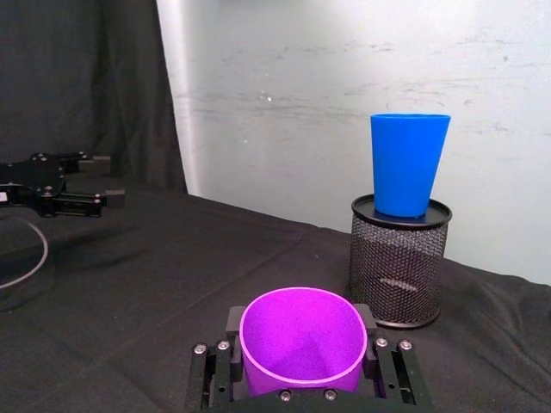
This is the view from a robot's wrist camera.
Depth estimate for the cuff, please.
I can't answer that: there isn't a cuff in the photo.

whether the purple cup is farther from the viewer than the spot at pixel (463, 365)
No.

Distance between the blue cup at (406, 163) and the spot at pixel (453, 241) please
Close to 507 millimetres.

